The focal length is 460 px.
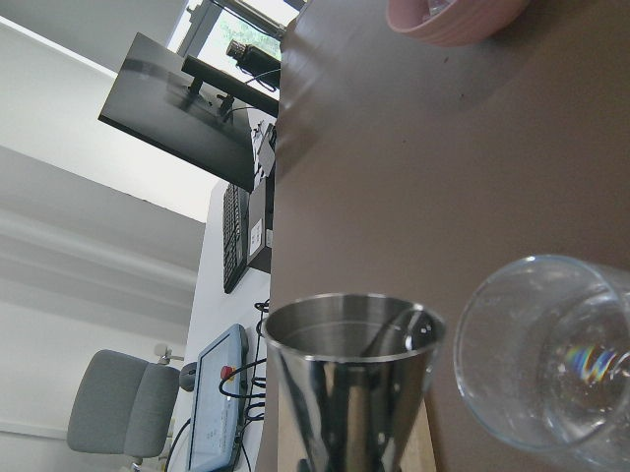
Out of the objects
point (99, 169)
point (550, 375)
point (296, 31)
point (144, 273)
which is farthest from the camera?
point (144, 273)

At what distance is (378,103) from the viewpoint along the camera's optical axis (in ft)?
2.289

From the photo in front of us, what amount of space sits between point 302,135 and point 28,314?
2.155 m

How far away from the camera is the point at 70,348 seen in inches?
94.83

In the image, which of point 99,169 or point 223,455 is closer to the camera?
point 223,455

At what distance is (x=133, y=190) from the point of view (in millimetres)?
2310

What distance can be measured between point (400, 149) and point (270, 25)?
835 millimetres

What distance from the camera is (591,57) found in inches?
15.72

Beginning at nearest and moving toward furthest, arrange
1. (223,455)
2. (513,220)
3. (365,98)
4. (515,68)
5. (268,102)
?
1. (513,220)
2. (515,68)
3. (365,98)
4. (223,455)
5. (268,102)

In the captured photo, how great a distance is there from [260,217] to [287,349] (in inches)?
34.17

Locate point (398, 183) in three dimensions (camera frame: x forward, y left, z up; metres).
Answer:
(0.582, -0.105, 0.070)

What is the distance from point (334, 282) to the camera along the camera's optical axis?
0.628 meters

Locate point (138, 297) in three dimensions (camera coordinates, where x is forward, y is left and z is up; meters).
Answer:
(2.793, 1.080, -0.359)

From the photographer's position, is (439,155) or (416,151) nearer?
(439,155)

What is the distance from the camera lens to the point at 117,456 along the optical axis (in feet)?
7.389

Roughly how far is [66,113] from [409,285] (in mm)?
2389

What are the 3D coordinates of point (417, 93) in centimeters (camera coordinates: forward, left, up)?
(61.5, -13.7, 19.5)

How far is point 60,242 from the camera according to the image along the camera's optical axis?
2.285 metres

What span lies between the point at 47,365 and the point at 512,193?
2.516 m

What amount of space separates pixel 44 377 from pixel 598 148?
2.575 m

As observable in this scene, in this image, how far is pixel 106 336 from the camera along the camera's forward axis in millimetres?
2558

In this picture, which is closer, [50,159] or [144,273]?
[50,159]

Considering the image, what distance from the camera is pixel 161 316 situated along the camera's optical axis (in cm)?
282.8
